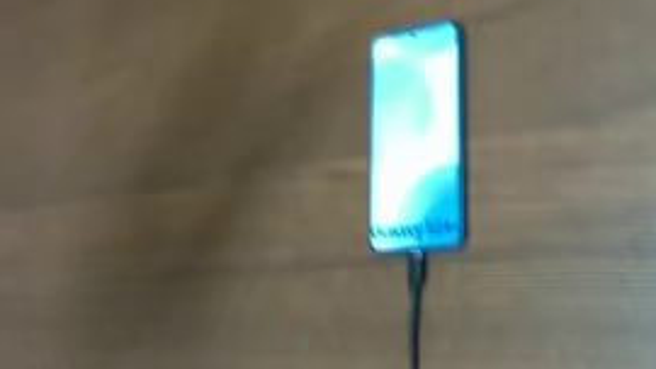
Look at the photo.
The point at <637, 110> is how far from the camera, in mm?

459 millimeters

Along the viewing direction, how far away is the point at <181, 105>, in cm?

72.1 centimeters

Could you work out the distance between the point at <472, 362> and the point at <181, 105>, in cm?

36.0 centimeters

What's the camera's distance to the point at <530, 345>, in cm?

47.8 centimeters

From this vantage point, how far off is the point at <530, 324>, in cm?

48.1 centimeters

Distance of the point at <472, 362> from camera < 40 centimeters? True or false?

False

